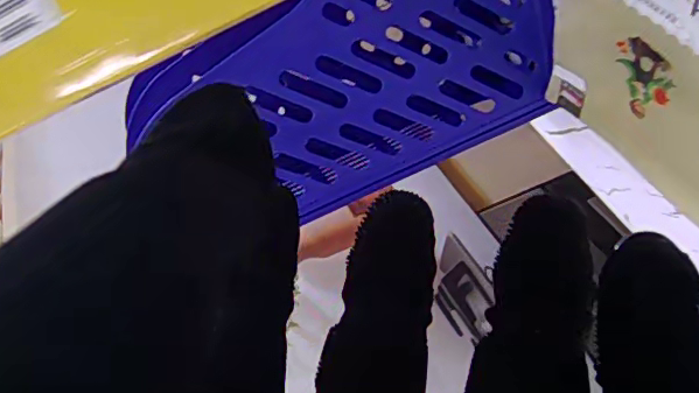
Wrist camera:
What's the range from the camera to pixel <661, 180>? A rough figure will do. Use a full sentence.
The depth of pixel <661, 180> is 14 in.
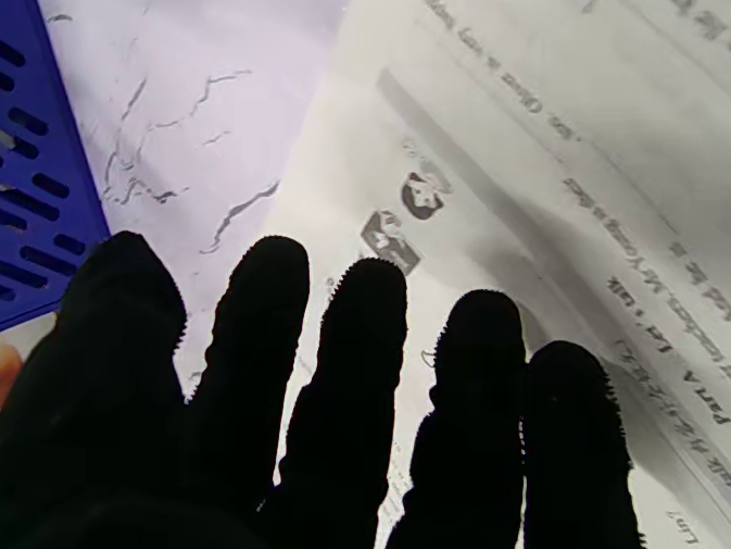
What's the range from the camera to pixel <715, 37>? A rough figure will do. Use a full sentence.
The depth of pixel <715, 37> is 4 in.
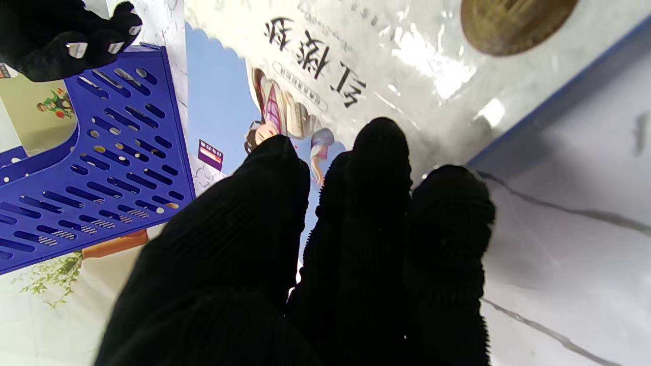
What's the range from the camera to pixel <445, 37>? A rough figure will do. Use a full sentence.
The depth of pixel <445, 37> is 4 in.
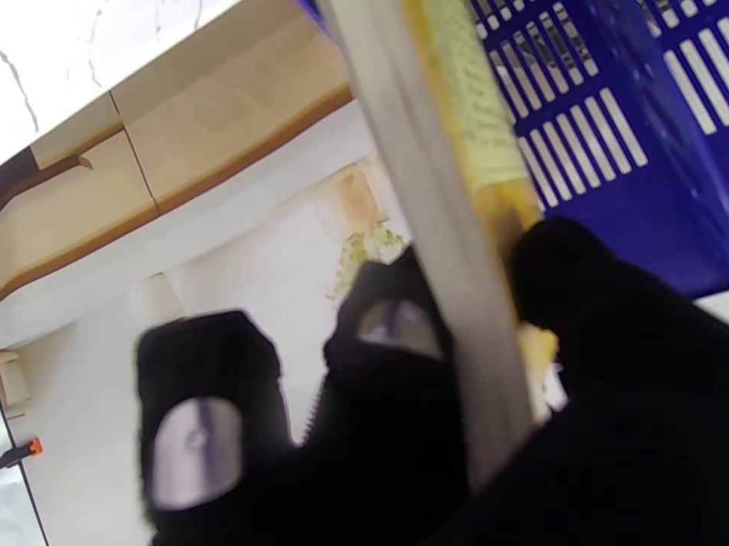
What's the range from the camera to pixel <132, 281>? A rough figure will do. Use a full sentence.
The depth of pixel <132, 281> is 18 in.
